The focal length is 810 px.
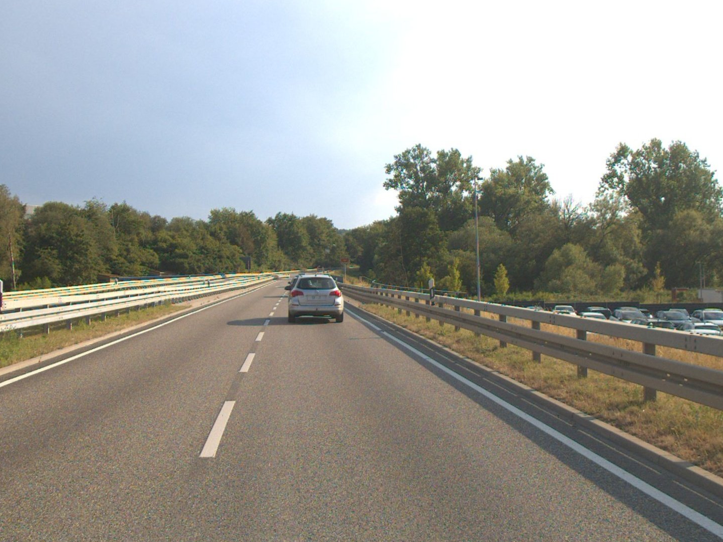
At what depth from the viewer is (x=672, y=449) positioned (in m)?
7.04

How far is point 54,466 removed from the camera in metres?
6.57

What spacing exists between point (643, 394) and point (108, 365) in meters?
9.29

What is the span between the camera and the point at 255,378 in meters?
12.6

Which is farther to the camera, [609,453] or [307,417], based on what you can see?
[307,417]

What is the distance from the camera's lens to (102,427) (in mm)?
8221

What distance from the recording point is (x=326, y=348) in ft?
60.9

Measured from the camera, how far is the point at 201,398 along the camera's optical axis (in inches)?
405

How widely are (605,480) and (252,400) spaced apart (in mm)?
5072

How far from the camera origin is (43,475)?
6.18 meters

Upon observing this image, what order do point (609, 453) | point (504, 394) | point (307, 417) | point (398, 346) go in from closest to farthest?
1. point (609, 453)
2. point (307, 417)
3. point (504, 394)
4. point (398, 346)

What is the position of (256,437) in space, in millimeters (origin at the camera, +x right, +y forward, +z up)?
(-1005, 7755, -1523)

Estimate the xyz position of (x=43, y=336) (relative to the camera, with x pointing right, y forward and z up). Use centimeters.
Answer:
(-803, 2012, -159)

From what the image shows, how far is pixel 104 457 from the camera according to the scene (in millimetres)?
6819

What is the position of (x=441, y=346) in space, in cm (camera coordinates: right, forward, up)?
(171, 1755, -156)

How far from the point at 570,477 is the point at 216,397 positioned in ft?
17.4

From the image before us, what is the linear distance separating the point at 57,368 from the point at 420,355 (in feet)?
23.4

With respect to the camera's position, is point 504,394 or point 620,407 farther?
point 504,394

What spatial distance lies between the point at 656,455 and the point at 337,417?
3515 millimetres

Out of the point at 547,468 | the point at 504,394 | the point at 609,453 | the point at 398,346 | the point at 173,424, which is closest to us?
the point at 547,468

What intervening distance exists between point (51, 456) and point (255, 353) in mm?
10168

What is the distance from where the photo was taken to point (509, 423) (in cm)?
884
